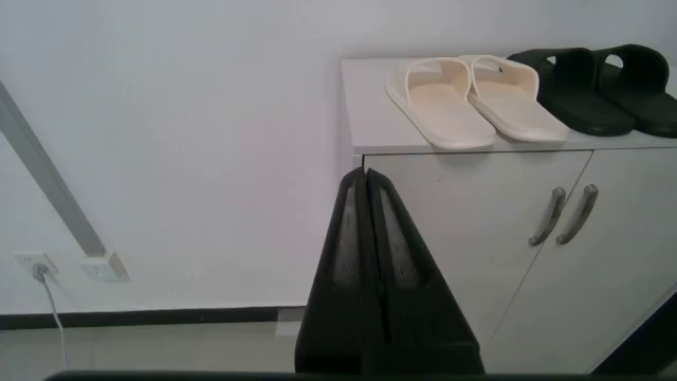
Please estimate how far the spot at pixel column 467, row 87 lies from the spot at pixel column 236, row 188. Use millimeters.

approx. 492mm

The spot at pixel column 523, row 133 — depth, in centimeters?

approx. 33.3cm

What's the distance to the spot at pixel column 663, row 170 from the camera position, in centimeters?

approx. 39.6cm

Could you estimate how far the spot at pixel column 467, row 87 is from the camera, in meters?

approx. 0.397m

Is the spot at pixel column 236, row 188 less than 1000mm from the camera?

yes

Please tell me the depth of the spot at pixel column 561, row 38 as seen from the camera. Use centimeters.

approx. 58.4cm

